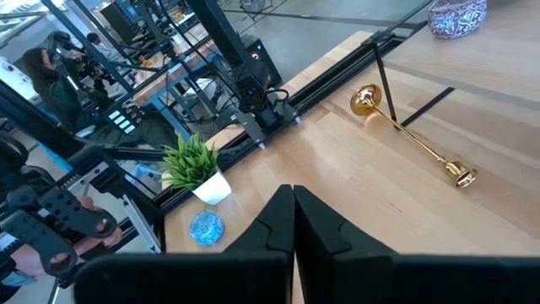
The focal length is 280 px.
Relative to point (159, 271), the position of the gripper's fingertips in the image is higher.
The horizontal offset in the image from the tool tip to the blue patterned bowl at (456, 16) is 8.6 inches to the right.
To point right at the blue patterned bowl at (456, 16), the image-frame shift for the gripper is up.
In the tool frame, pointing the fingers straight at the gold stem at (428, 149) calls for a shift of 9.5 inches to the right and 3.7 inches down.
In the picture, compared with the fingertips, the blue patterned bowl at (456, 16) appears higher.
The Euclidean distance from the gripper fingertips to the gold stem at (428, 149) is 15.8 inches.
